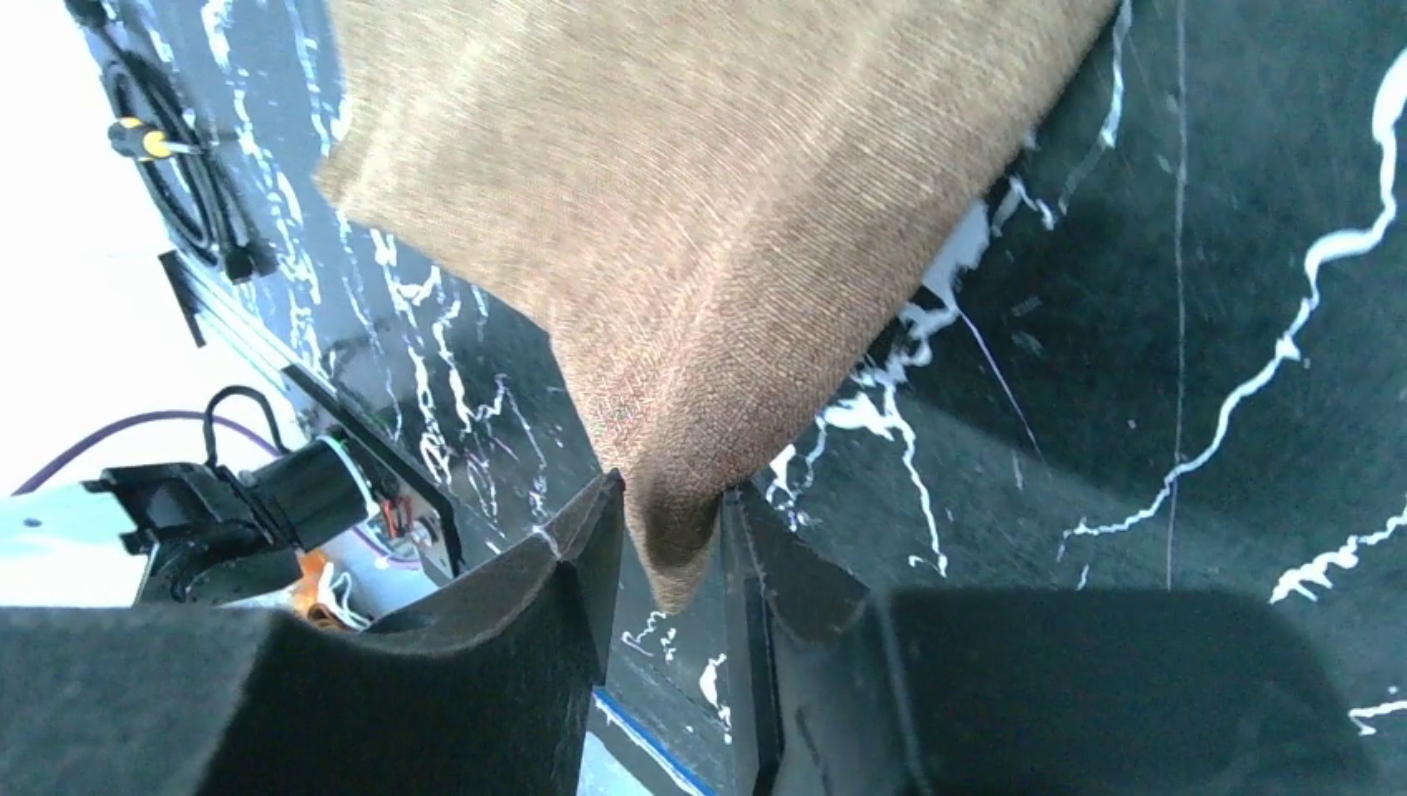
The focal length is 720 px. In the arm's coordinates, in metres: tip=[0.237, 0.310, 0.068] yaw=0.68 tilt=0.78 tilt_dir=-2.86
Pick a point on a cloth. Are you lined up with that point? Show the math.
Cloth: pixel (691, 169)
Where the gripper would land if it went straight down: (691, 473)
Offset right in the picture: about -0.037 m
Offset up in the picture: about 0.048 m
Picture right, in the arm's axes = (cos(yaw), sin(yaw)) = (cos(0.68), sin(0.68)) = (0.778, 0.629)
Picture up, in the arm's axes = (-sin(yaw), cos(yaw)) = (-0.629, 0.778)
Move = offset right * picture right + offset up * picture up = -0.037 * (0.778, 0.629) + 0.048 * (-0.629, 0.778) = (-0.059, 0.014) m
Goal = tip + move = (0.237, 0.310) + (-0.059, 0.014) = (0.178, 0.324) m
Distance to move = sqrt((-0.059)^2 + 0.014^2) = 0.061 m
Lined up (within 0.02 m)? 0.061 >= 0.02, so no
